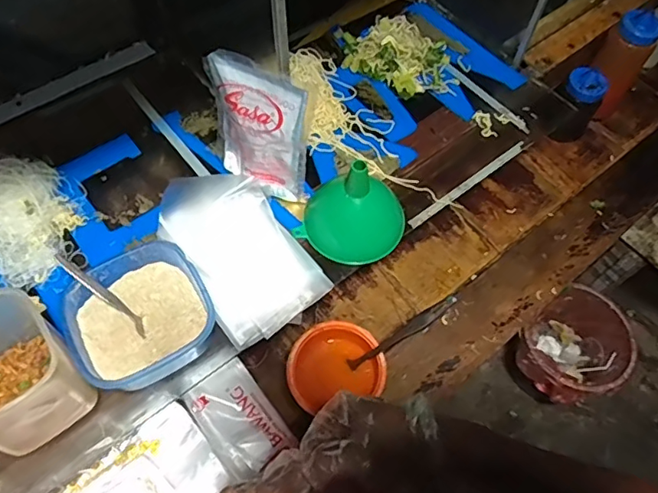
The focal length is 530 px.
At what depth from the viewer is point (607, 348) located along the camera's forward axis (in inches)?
57.06

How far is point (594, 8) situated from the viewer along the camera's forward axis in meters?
0.801

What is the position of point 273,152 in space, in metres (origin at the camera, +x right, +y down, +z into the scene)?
(-0.057, -0.098, 0.555)

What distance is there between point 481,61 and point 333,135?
0.861ft

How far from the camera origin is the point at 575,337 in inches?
58.89

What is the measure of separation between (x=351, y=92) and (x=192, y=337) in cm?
38.6

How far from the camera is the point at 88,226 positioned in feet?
1.944

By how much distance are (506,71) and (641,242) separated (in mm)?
687

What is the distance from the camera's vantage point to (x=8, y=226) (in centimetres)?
56.1

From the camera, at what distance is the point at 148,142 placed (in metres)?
0.769

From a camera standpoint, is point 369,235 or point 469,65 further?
point 469,65

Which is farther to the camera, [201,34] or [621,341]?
[621,341]

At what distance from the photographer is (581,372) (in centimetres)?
145.0

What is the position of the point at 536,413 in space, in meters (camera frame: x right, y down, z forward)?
(0.591, 0.474, 1.529)

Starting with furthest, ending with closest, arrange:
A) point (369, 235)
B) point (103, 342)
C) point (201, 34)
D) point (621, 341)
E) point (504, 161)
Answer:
point (621, 341), point (201, 34), point (504, 161), point (369, 235), point (103, 342)

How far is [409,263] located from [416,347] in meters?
0.119

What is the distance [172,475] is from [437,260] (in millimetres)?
414

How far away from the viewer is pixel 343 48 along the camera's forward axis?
2.434ft

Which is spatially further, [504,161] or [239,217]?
[504,161]

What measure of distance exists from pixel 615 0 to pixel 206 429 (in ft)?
2.867

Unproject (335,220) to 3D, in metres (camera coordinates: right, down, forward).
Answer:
(0.007, -0.028, 0.575)

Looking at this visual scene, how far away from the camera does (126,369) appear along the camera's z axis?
491mm

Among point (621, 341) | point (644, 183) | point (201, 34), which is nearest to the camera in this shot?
point (201, 34)
